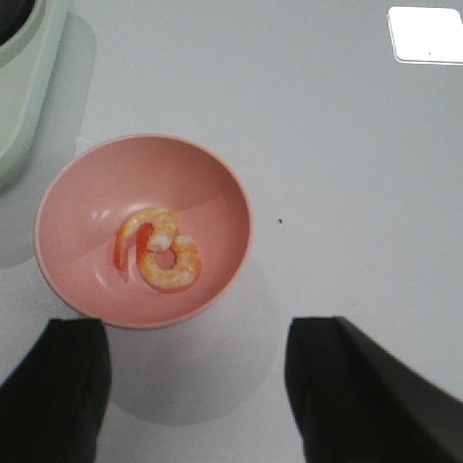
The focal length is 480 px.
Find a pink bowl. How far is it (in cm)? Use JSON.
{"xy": [128, 174], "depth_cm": 34.2}
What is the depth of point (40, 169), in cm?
38.7
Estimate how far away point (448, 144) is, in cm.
39.8
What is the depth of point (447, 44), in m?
0.45
